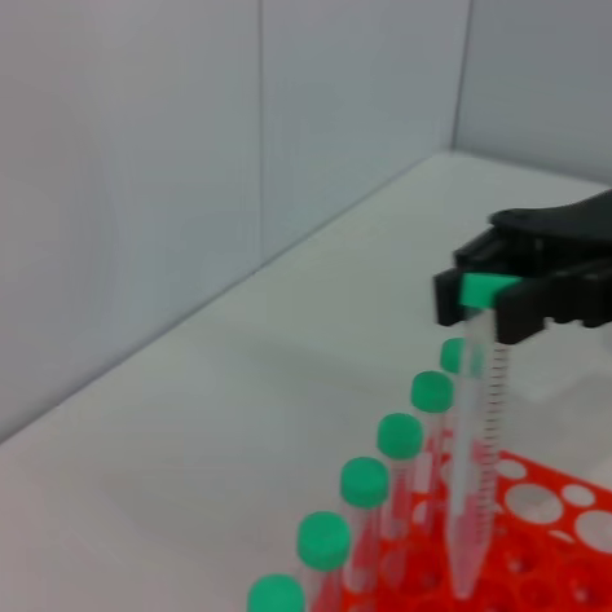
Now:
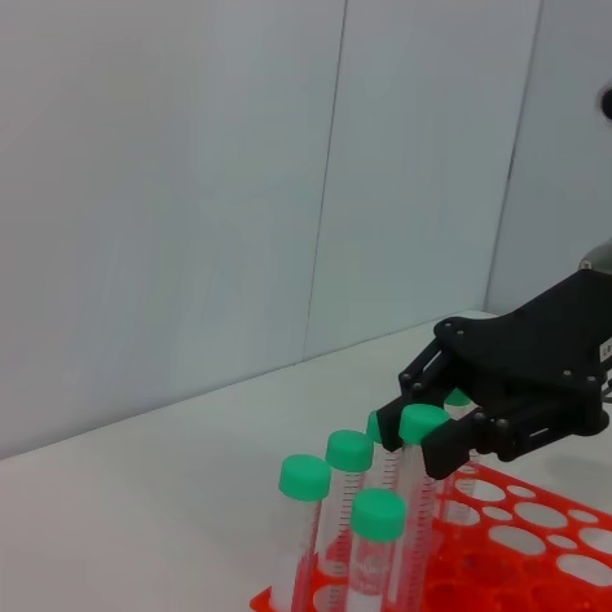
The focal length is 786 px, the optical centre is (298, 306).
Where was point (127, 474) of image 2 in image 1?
[90, 474]
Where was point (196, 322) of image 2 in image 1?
[137, 269]
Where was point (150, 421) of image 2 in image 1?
[107, 389]
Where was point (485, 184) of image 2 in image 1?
[445, 10]
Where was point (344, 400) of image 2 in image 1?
[313, 317]
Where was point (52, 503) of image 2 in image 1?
[14, 534]
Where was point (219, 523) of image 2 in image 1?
[196, 528]
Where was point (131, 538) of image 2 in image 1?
[105, 570]
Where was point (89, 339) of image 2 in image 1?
[19, 327]
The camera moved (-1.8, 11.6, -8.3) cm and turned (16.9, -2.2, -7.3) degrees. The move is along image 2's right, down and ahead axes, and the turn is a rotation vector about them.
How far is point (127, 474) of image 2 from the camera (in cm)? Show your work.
In image 1: (90, 474)
Lens distortion: small
With the camera's turn undone = (90, 474) rotated by (-16.9, 2.2, 7.3) degrees = (64, 706)
Shift in y = 706 - 474 = 232 px
Pixels from centre = 706 - 306 = 400 px
Depth = (focal length · move down - pixels from centre · move ahead) / shift = (786 · 11.6 - 400 · (-8.3)) / 232 = (9117.6 - (-3320)) / 232 = 12437.6 / 232 = 53.6 cm
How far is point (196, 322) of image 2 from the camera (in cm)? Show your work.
In image 1: (137, 269)
Lens distortion: small
With the camera's turn undone = (137, 269) rotated by (-16.9, 2.2, 7.3) degrees = (156, 485)
Shift in y = 485 - 322 = 163 px
Pixels from centre = 485 - 306 = 179 px
Depth = (focal length · move down - pixels from centre · move ahead) / shift = (786 · 11.6 - 179 · (-8.3)) / 163 = (9117.6 - (-1485.7)) / 163 = 10603.3 / 163 = 65.1 cm
